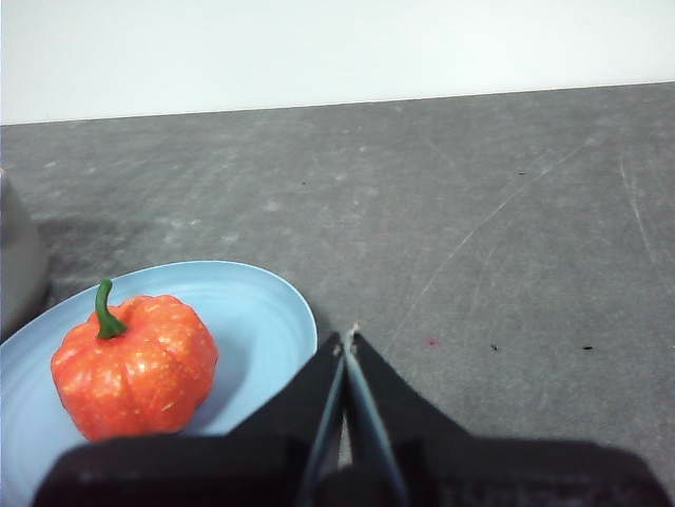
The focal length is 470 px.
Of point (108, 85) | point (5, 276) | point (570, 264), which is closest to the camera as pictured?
point (5, 276)

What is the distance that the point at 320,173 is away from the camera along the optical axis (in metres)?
0.532

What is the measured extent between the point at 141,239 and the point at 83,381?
24.3cm

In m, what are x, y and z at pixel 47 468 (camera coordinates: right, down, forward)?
(-0.155, 0.112, 0.247)

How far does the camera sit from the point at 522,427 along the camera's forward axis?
0.799 feet

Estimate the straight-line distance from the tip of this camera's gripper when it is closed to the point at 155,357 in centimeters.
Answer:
13.9

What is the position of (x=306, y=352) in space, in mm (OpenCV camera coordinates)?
(-24, 60, 286)

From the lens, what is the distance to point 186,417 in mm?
244

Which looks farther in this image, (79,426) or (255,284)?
(255,284)

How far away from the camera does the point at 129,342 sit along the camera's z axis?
24.0cm

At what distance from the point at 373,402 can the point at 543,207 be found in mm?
378

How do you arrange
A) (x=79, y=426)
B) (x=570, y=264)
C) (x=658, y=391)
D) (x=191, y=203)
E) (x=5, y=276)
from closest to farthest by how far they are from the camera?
1. (x=79, y=426)
2. (x=658, y=391)
3. (x=5, y=276)
4. (x=570, y=264)
5. (x=191, y=203)

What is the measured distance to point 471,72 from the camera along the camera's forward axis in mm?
709

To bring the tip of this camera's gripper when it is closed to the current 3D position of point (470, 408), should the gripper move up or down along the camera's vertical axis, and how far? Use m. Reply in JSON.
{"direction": "down", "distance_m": 0.058}

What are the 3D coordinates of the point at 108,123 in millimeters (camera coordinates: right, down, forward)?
(-394, -214, 792)

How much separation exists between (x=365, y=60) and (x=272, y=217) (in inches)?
14.85

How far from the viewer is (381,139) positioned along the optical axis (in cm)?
60.2

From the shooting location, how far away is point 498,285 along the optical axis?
1.106 feet

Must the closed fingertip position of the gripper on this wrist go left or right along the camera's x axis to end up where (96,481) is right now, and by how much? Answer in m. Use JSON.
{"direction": "left", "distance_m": 0.027}

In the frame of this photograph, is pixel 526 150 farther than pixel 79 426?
Yes

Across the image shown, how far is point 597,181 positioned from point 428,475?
466mm

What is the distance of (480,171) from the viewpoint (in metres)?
0.495

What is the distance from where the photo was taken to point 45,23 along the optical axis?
74.2 cm

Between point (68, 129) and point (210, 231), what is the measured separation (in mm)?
505

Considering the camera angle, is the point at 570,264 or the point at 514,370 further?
the point at 570,264

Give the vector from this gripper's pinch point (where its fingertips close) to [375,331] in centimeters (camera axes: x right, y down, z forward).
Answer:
(2.0, 2.6, 17.9)

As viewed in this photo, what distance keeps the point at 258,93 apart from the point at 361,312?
1.802 feet
